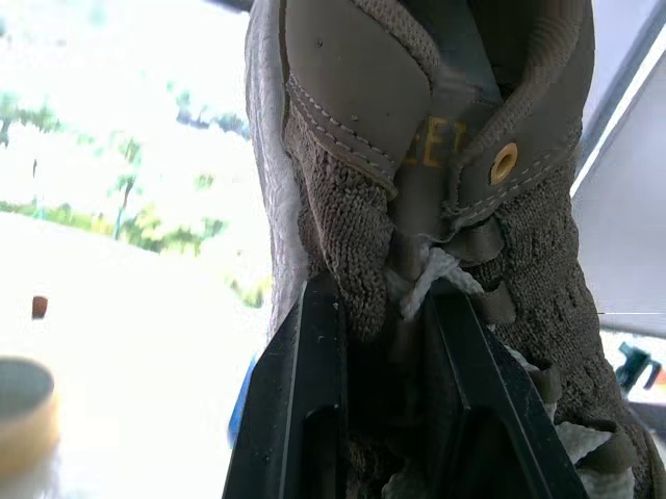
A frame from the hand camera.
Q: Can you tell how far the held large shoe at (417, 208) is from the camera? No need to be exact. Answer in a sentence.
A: Seen from the camera, the held large shoe at (417, 208) lies at a depth of 8 centimeters.
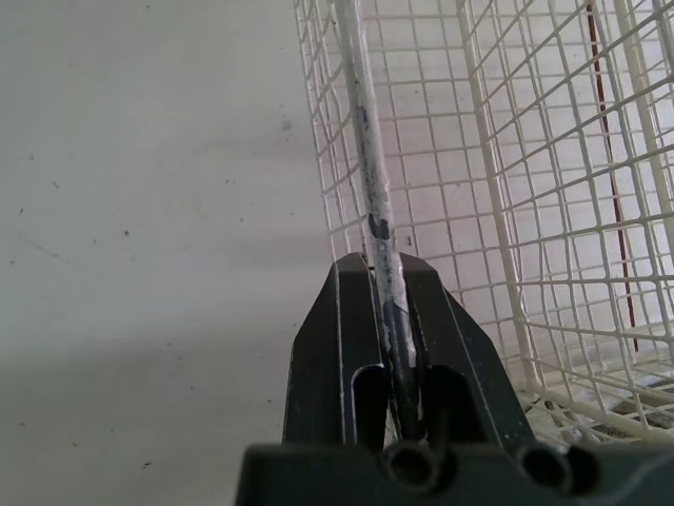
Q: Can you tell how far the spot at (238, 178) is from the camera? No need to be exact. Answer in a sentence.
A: Seen from the camera, the spot at (238, 178) lies at a depth of 16 centimeters.
